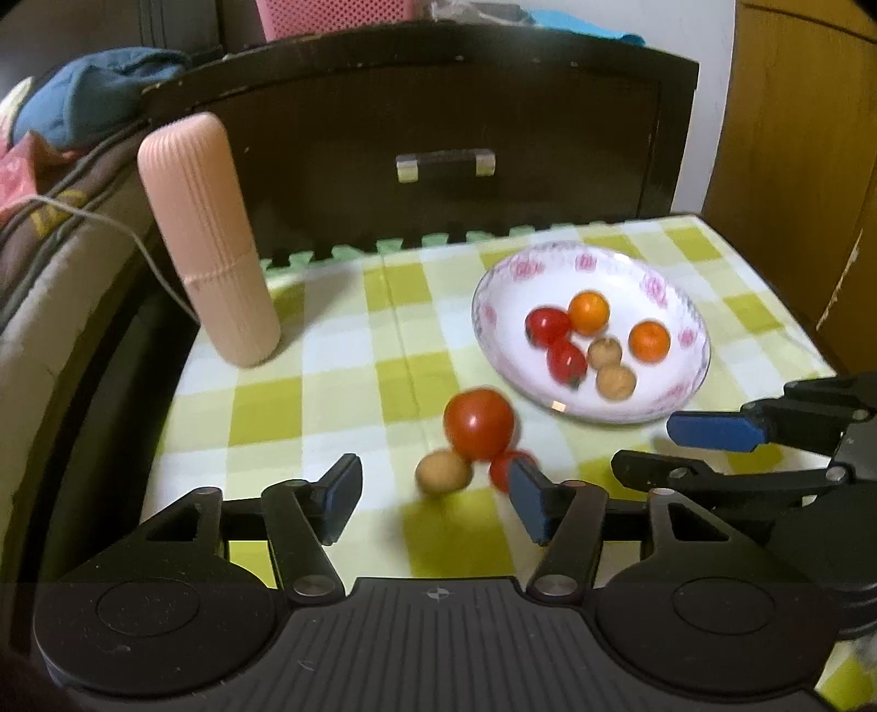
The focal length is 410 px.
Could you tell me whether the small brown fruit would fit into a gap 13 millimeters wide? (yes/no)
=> No
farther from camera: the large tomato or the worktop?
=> The worktop
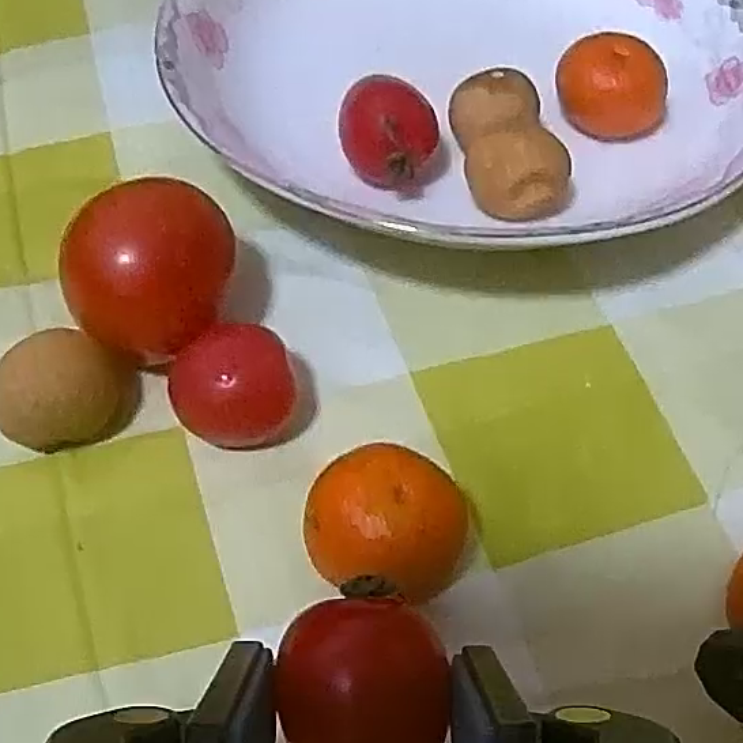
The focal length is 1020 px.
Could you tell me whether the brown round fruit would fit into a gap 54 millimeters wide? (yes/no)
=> Yes
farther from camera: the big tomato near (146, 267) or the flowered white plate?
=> The flowered white plate
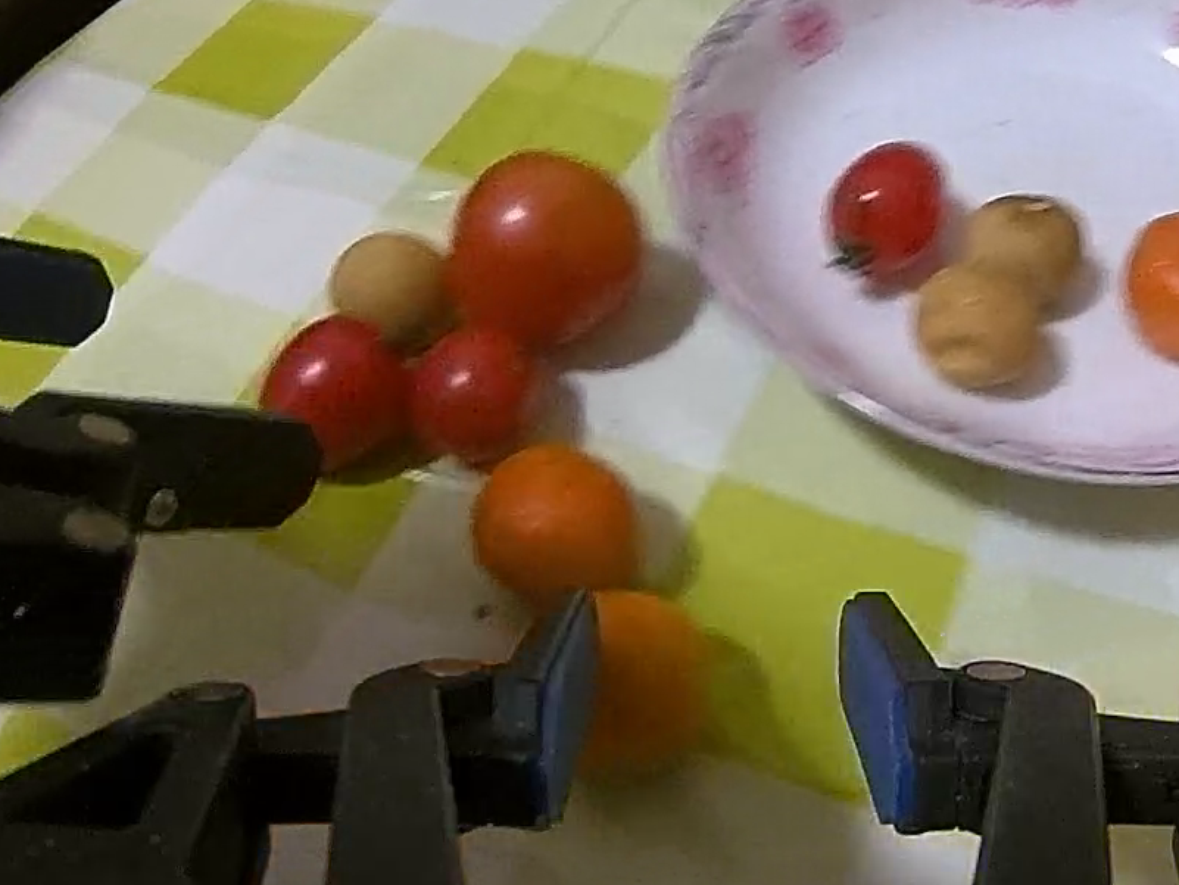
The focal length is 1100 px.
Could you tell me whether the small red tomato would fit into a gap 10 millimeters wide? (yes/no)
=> No
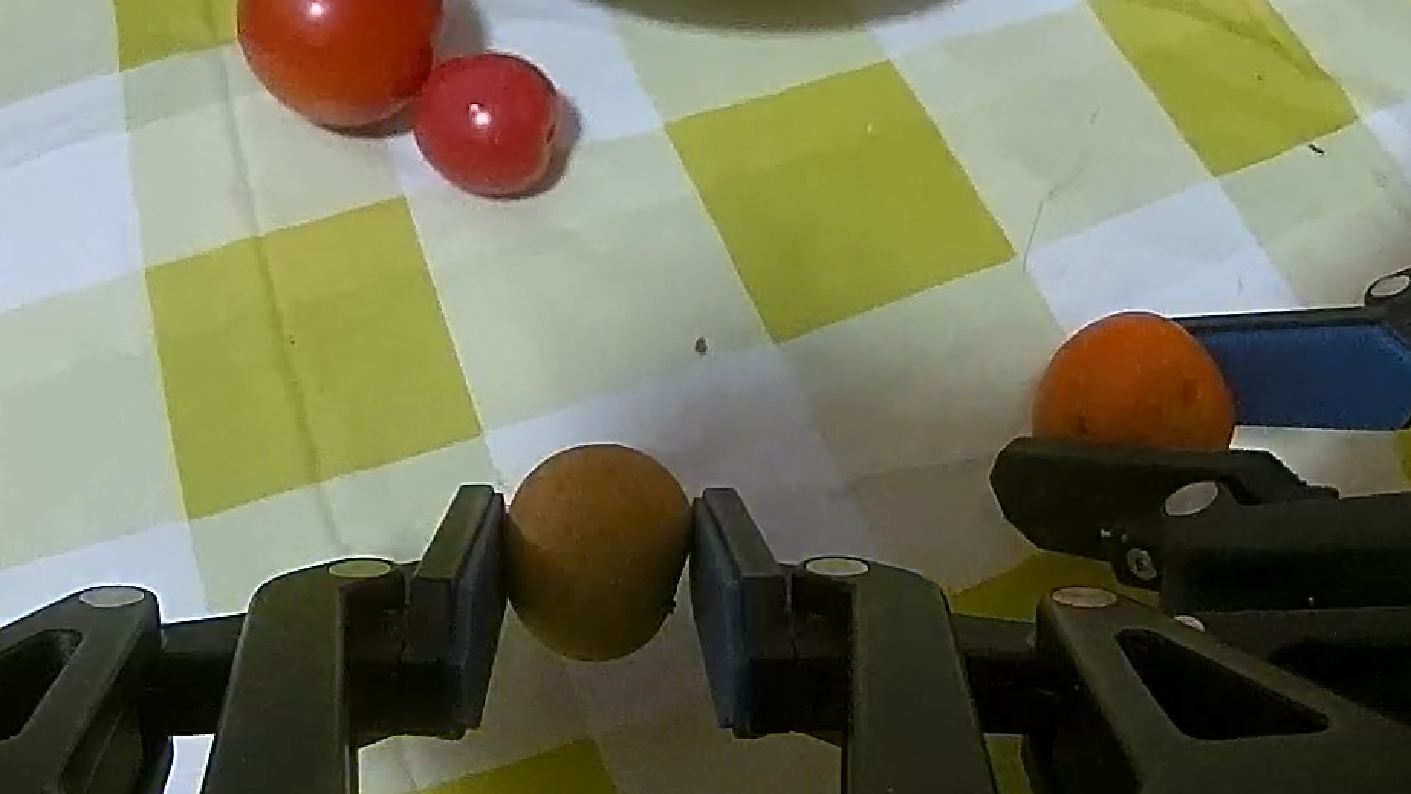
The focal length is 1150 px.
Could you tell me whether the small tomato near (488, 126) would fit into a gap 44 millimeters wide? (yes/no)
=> Yes
